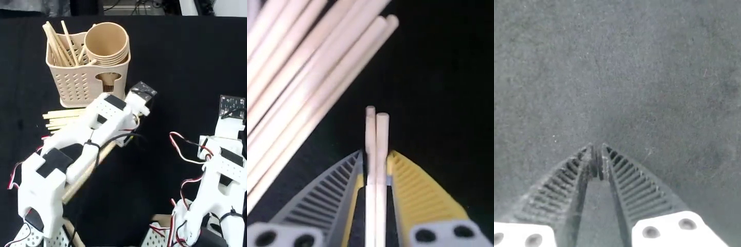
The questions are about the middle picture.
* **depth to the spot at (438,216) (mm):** 84
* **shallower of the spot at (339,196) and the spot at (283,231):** spot at (283,231)
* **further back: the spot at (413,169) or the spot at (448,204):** spot at (413,169)
